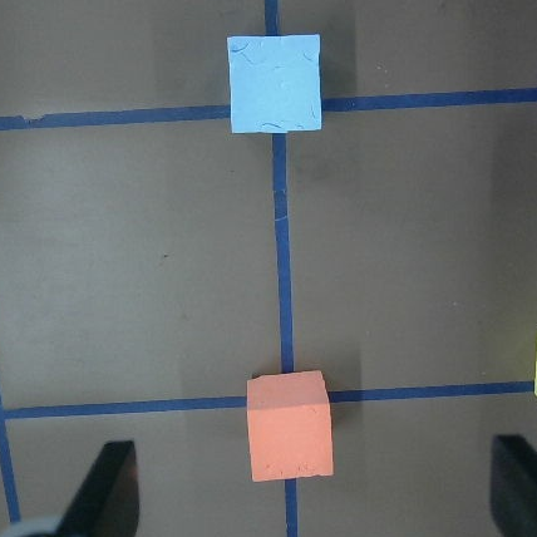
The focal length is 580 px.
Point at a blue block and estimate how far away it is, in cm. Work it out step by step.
Location: (274, 72)
Endpoints: (273, 37), (275, 132)
Apparent size = √((275 - 273)² + (132 - 37)²) = 95 px
Physical size ≈ 5.9 cm
Distance from the camera = focal length × physical size / apparent size = 580 × 5.9 / 95 = 36.0 cm
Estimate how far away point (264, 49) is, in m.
0.371
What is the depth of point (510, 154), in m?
0.444
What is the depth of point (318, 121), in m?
0.378
